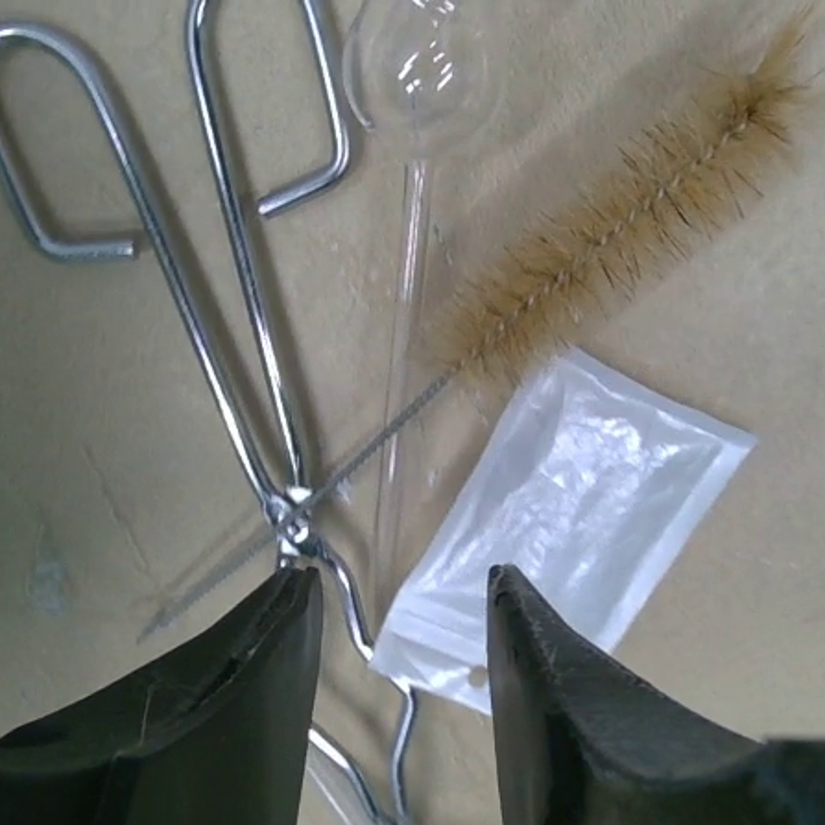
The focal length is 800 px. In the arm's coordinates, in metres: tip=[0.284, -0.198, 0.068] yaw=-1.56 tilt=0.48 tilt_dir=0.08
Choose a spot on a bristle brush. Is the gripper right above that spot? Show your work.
Bristle brush: at (602, 248)
Where the gripper would land: (419, 476)
Offset right in the image ~ 0.041 m
Offset up in the image ~ 0.056 m
Image right, in the arm's axes = (cos(yaw), sin(yaw)) = (cos(-1.56), sin(-1.56)) = (0.011, -1.000)
Image up, in the arm's axes = (-sin(yaw), cos(yaw)) = (1.000, 0.011)
Move = offset right * image right + offset up * image up = 0.041 * (0.011, -1.000) + 0.056 * (1.000, 0.011) = (0.056, -0.040) m
Target = tip + move = (0.284, -0.198) + (0.056, -0.040) = (0.340, -0.238) m
Distance to move = sqrt(0.056**2 + (-0.040)**2) = 0.069 m
Lined up (within 0.02 m)? 0.069 >= 0.02, so no
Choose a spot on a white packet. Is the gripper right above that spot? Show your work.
White packet: at (602, 471)
Where the gripper would land: (419, 476)
Offset right in the image ~ 0.044 m
Offset up in the image ~ 0.004 m
Image right, in the arm's axes = (cos(yaw), sin(yaw)) = (cos(-1.56), sin(-1.56)) = (0.011, -1.000)
Image up, in the arm's axes = (-sin(yaw), cos(yaw)) = (1.000, 0.011)
Move = offset right * image right + offset up * image up = 0.044 * (0.011, -1.000) + 0.004 * (1.000, 0.011) = (0.004, -0.044) m
Target = tip + move = (0.284, -0.198) + (0.004, -0.044) = (0.288, -0.242) m
Distance to move = sqrt(0.004**2 + (-0.044)**2) = 0.044 m
Lined up (within 0.02 m)? 0.044 >= 0.02, so no
